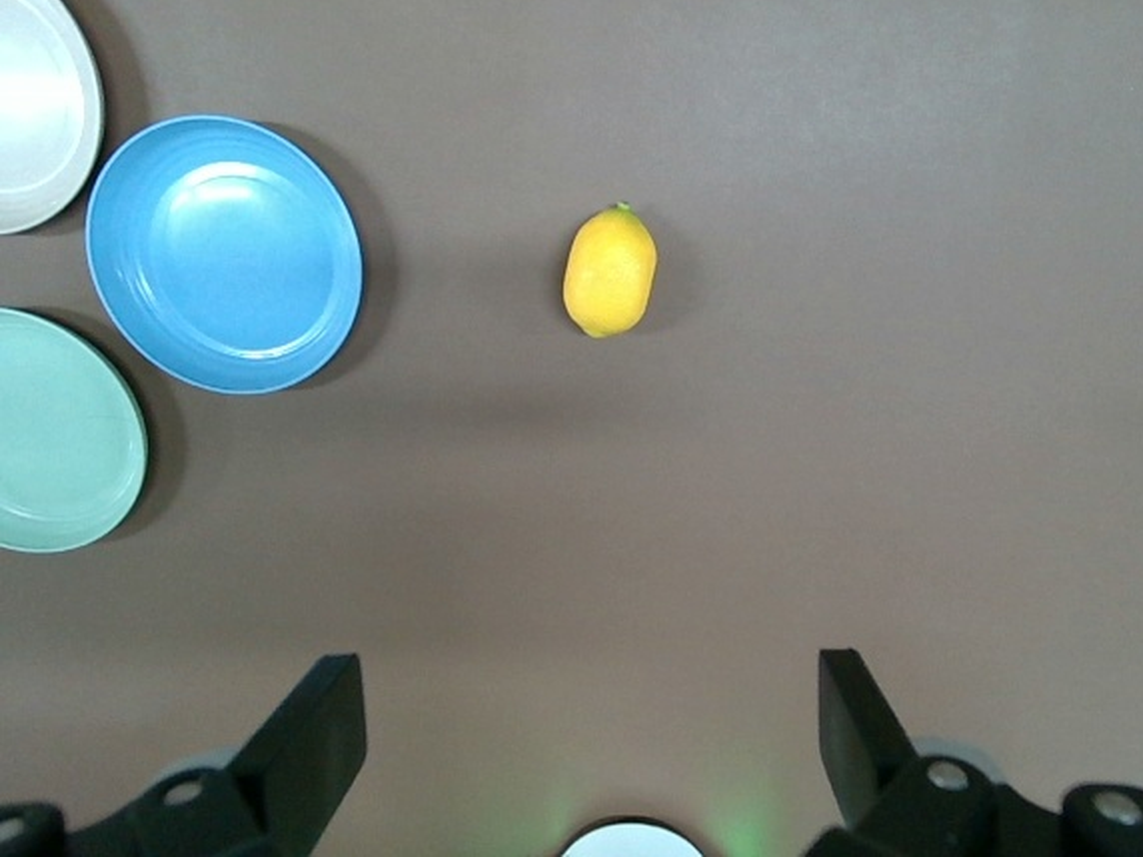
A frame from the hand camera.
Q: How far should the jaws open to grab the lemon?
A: Close to 5.8 cm.
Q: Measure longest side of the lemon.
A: Best guess, 9.4 cm.
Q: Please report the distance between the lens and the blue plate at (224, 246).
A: 56.9 cm from the camera.
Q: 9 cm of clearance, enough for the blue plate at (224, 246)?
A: no
